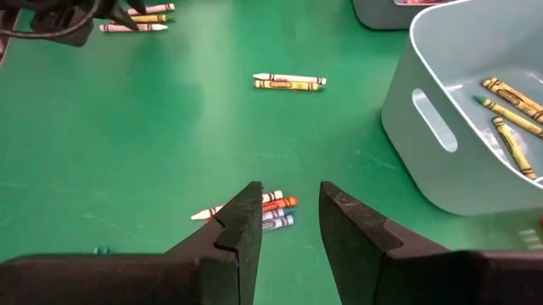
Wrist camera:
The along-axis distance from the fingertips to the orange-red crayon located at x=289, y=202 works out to 147 millimeters.
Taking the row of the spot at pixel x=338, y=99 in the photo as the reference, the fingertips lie below it.
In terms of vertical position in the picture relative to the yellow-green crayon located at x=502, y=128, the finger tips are further down.
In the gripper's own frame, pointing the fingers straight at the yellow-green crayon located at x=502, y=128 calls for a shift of 261 millimeters right and 33 millimeters down.
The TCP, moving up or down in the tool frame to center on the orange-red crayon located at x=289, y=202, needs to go 91 millimeters down.
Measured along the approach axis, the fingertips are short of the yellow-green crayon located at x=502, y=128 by 213 millimeters.
